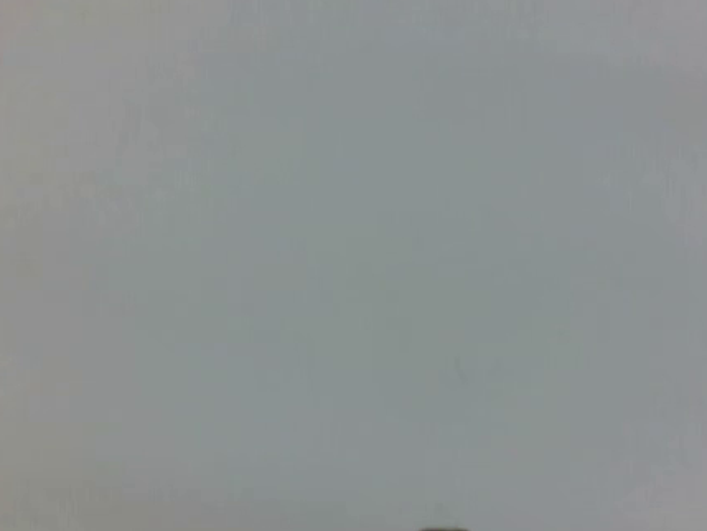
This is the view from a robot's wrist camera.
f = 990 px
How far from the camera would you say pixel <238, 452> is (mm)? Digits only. 527
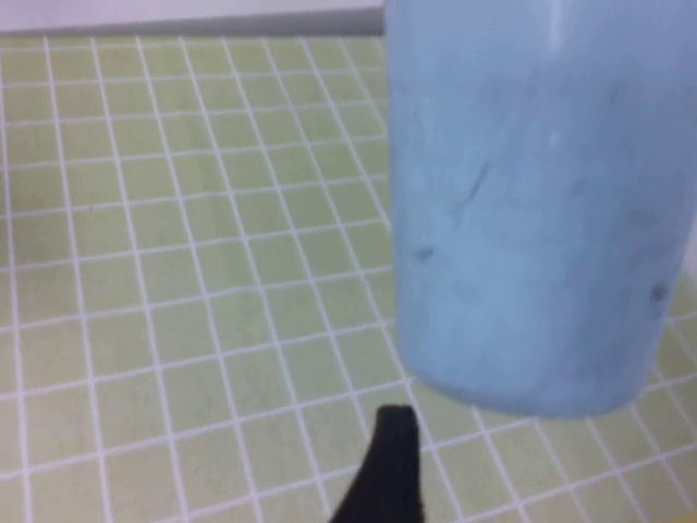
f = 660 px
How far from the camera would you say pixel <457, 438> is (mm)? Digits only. 98
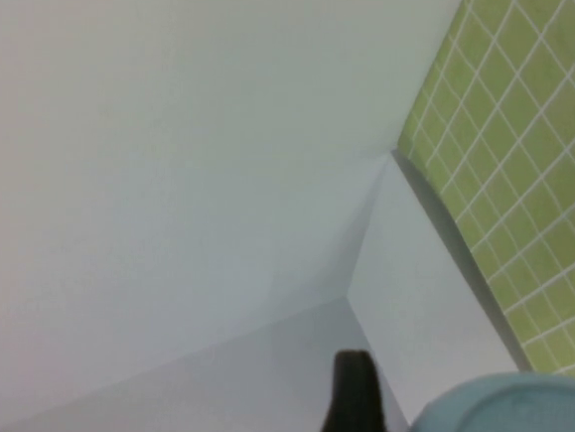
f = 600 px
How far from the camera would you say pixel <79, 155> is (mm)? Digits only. 481
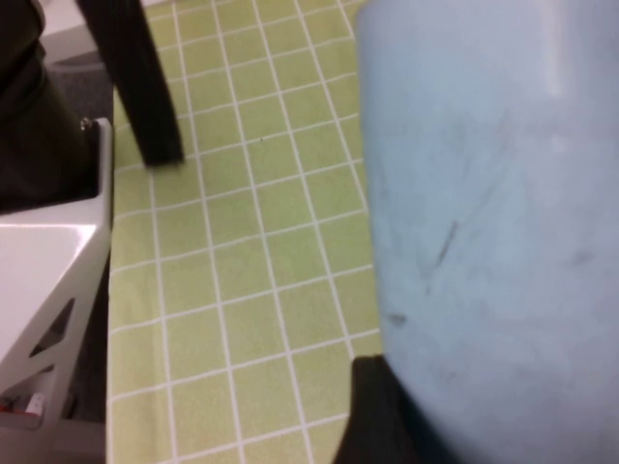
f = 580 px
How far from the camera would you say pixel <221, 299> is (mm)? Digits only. 406
